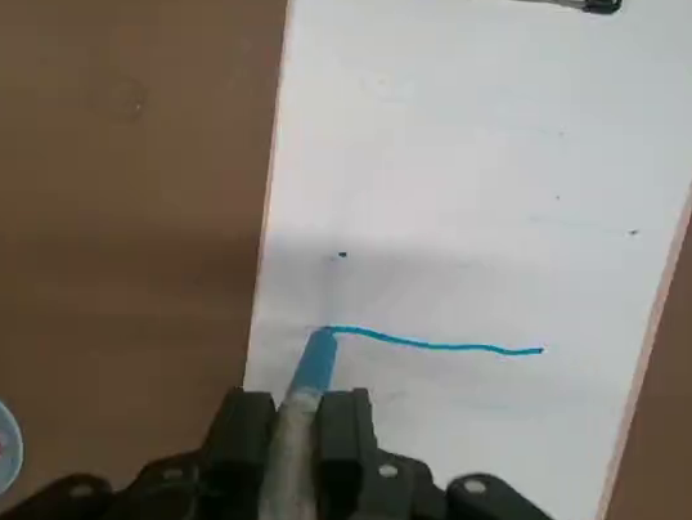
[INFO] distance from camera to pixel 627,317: 277 mm
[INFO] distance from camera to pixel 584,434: 291 mm
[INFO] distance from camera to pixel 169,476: 99 mm
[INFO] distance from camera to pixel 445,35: 246 mm
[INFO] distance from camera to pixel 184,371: 284 mm
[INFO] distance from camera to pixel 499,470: 296 mm
